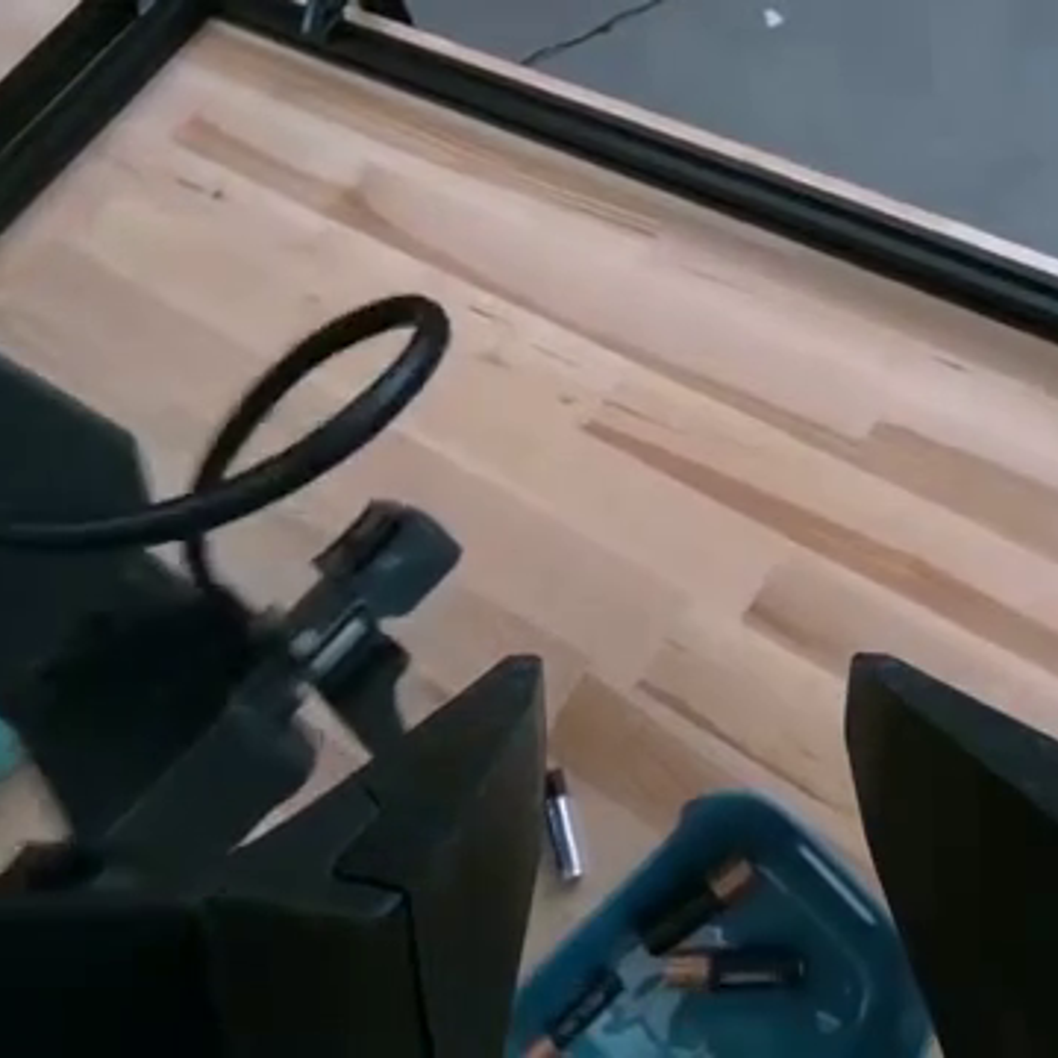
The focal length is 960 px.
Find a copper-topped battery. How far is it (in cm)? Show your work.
Pixel: (692, 909)
Edges: (645, 940), (751, 866)
Apparent span = sqrt((751 - 645)**2 + (940 - 866)**2) = 129 px
Real span ~ 4.8 cm
Distance = focal length * real span / apparent span = 960 * 4.8 / 129 = 35.7 cm
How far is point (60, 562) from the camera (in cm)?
18.8
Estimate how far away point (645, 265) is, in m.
0.49
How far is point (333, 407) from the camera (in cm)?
48.4
